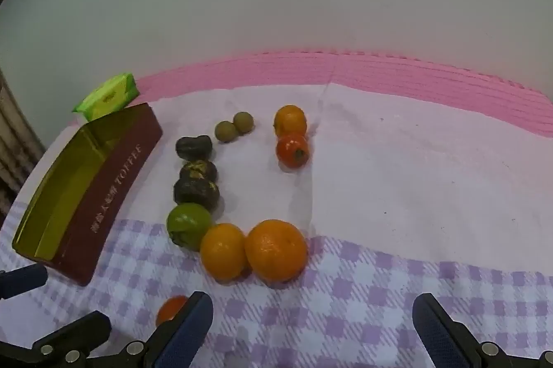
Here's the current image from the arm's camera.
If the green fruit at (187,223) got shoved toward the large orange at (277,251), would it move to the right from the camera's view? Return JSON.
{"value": "yes"}
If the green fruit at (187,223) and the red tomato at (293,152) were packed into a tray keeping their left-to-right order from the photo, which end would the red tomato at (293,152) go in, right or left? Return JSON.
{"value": "right"}
